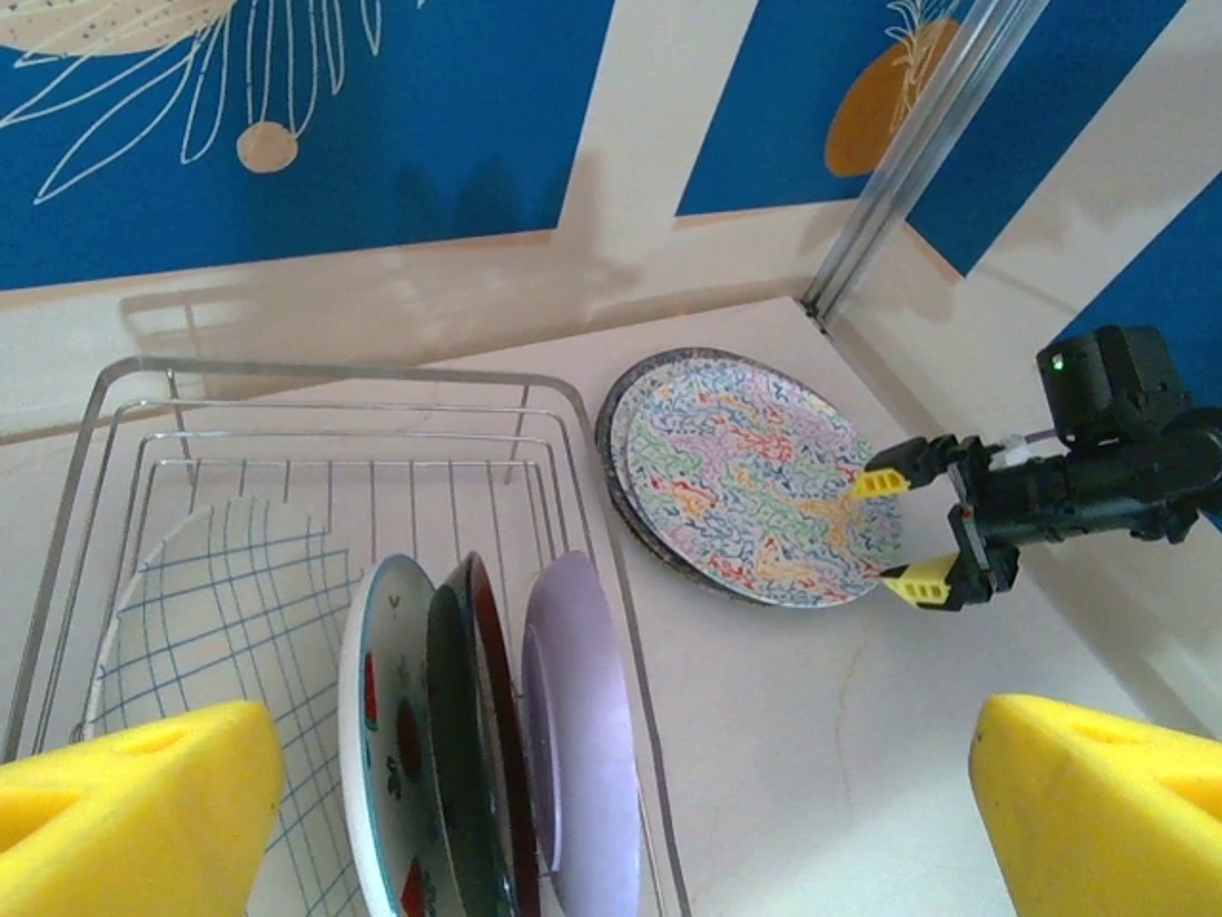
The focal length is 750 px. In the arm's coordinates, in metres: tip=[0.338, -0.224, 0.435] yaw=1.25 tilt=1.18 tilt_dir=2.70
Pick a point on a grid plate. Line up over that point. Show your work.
Grid plate: pixel (230, 612)
Spot straight below the gripper: below the image
Offset right in the image ≈ -0.112 m
Offset up in the image ≈ 0.129 m
Image right, in the arm's axes = (cos(yaw), sin(yaw)) = (cos(1.25), sin(1.25)) = (0.315, 0.949)
Image up, in the arm's axes = (-sin(yaw), cos(yaw)) = (-0.949, 0.315)
Move = offset right · image right + offset up · image up = -0.112 · (0.315, 0.949) + 0.129 · (-0.949, 0.315) = (-0.158, -0.066) m
Goal = tip + move = (0.338, -0.224) + (-0.158, -0.066) = (0.180, -0.290) m
Length of the move = √((-0.158)² + (-0.066)²) = 0.171 m
Lined up to begin with (within 0.02 m)? 0.171 ≥ 0.02, so no
